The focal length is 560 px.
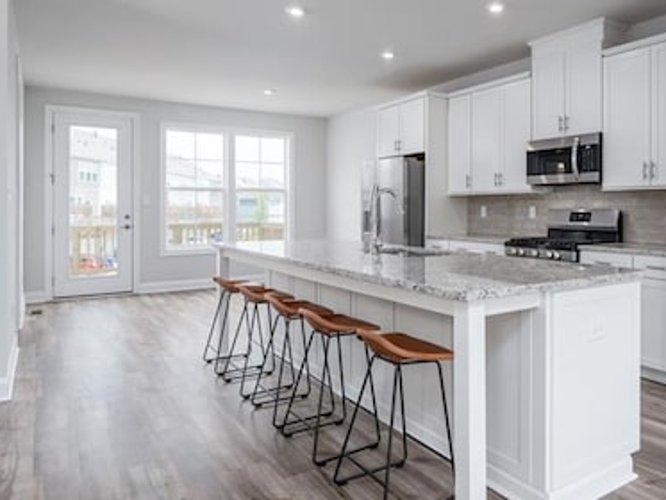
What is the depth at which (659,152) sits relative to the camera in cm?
346

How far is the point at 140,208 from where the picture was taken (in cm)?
762

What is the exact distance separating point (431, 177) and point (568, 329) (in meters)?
3.80

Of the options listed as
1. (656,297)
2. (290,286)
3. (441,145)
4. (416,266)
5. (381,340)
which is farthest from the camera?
(441,145)

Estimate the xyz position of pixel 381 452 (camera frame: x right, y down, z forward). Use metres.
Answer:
(0.24, 0.93, 2.65)

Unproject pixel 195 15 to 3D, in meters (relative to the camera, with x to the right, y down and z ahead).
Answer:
(-1.00, -1.75, 4.23)

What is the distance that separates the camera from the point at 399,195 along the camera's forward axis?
587 cm

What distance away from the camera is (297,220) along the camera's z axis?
859cm

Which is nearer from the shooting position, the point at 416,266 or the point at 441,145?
the point at 416,266

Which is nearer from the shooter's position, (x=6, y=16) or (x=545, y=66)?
(x=6, y=16)

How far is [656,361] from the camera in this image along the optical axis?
3346mm

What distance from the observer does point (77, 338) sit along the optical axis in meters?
5.24

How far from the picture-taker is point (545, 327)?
1938mm

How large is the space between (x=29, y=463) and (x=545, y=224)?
4.01 meters

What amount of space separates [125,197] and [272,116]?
2.27 m

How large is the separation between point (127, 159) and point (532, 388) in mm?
6650

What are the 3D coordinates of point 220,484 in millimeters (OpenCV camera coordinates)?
(-438, 953, 2465)

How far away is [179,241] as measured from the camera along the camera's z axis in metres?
7.93

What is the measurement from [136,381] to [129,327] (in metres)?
1.78

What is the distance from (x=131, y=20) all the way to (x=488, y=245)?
3390 millimetres

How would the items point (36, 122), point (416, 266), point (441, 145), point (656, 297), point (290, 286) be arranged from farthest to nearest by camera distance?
point (36, 122)
point (441, 145)
point (290, 286)
point (656, 297)
point (416, 266)

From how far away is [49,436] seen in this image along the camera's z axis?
121 inches

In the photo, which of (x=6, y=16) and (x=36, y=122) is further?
(x=36, y=122)
